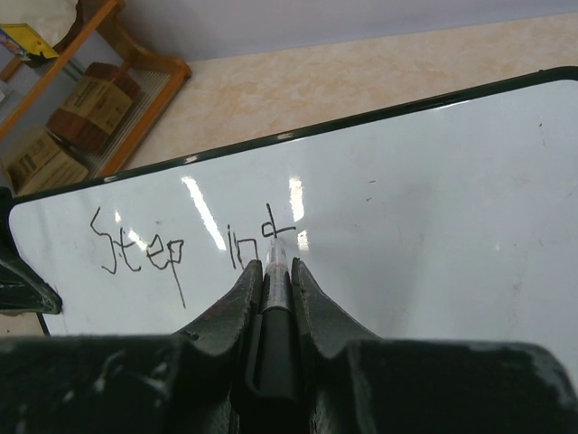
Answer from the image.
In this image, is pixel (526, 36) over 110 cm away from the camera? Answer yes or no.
No
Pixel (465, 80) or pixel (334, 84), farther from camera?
Pixel (334, 84)
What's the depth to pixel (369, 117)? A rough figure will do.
19 cm
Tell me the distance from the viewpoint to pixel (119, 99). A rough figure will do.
61 cm
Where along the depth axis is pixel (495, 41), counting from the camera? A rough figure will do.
44 cm
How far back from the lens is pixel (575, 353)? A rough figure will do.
19 cm
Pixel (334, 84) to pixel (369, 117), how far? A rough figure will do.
35 cm
